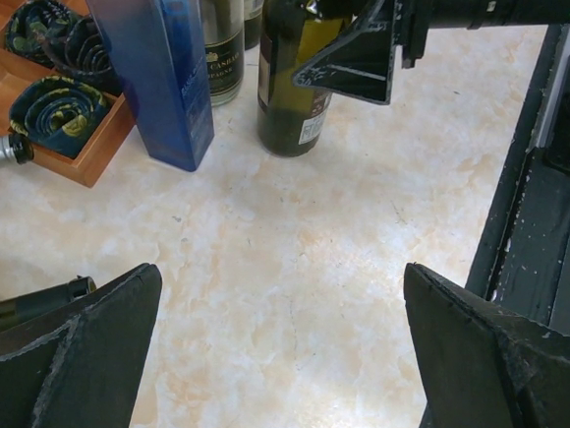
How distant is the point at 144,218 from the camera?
1.494ft

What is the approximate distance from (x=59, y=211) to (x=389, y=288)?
1.190ft

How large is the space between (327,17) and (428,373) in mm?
282

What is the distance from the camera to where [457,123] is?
0.54 metres

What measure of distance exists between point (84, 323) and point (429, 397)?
9.7cm

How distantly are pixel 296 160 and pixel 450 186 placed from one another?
7.26 inches

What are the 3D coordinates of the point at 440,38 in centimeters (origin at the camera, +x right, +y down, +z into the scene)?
(21.3, -24.0, 58.5)

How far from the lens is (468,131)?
53.3cm

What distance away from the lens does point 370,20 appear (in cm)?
27.8

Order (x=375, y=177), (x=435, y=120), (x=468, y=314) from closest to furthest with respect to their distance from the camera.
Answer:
(x=468, y=314), (x=375, y=177), (x=435, y=120)

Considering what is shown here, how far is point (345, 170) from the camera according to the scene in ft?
1.63

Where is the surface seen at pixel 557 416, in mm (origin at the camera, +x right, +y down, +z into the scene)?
(44, 32, 67)

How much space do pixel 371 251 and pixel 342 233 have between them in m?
0.04

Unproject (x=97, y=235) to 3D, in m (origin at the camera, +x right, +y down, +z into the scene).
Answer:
(-0.198, 0.023, 0.445)

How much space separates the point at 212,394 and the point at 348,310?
0.16 meters

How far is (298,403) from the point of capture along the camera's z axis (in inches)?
15.78

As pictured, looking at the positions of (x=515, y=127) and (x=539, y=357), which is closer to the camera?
(x=539, y=357)

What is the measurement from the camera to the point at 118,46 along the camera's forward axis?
1.030 ft

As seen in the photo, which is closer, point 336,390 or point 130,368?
point 130,368

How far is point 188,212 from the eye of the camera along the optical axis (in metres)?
0.46

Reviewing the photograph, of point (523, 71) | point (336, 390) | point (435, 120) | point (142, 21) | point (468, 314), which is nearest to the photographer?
point (468, 314)

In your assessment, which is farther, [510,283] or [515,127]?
[515,127]

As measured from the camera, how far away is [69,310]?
99mm
